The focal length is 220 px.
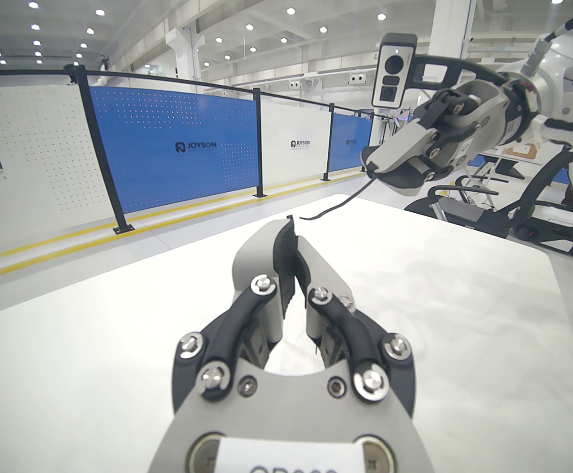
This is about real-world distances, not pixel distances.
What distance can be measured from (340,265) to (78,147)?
194.2cm

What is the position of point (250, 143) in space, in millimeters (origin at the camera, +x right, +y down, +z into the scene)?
(-448, -1034, 2351)

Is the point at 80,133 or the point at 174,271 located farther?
the point at 80,133

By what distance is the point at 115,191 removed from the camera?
5.300ft

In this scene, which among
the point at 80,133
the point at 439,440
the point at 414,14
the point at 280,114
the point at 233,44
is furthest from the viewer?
the point at 233,44

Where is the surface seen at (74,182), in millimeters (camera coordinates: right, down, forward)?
(-1533, -380, 1421)

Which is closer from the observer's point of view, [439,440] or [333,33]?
[439,440]

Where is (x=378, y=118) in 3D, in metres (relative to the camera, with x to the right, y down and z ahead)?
(1.624, -2.187, 3.919)

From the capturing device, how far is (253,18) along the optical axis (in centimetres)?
437.5

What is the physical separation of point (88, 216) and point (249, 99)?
1829mm

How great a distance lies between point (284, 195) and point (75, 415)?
272.7 centimetres

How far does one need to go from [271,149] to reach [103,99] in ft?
5.325

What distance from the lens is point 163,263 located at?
37.5 cm

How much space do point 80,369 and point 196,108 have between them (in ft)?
7.131

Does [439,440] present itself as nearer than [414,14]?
Yes

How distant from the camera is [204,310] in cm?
28.4

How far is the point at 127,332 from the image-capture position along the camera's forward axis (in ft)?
0.812

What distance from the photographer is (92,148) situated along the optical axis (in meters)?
1.419

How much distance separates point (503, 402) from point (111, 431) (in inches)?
14.27

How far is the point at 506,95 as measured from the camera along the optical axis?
0.546 ft

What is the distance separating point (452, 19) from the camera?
3297 millimetres

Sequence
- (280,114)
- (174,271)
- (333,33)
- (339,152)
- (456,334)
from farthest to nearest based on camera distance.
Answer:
(333,33) → (339,152) → (280,114) → (174,271) → (456,334)

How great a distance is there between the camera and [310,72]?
5089 mm
